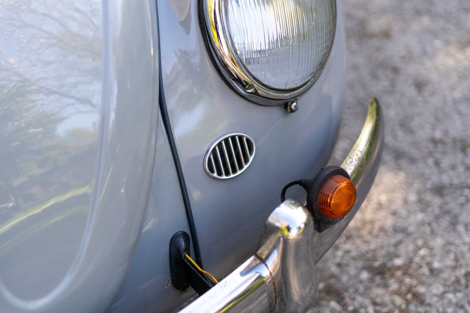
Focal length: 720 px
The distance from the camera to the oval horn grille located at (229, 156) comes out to 113.3 cm.
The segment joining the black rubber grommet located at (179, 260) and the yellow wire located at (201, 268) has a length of 3.8 cm.
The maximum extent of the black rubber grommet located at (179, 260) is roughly 8.9 cm.
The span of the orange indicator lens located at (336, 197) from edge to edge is 6.4 cm.
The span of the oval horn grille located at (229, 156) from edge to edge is 8.8 cm.
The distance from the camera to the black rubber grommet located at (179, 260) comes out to 109.9 cm.
